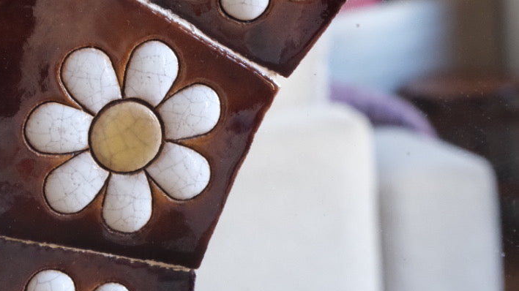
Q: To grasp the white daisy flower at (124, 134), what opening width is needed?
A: Around 6.2 cm.
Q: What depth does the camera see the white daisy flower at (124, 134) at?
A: Around 50.3 cm.
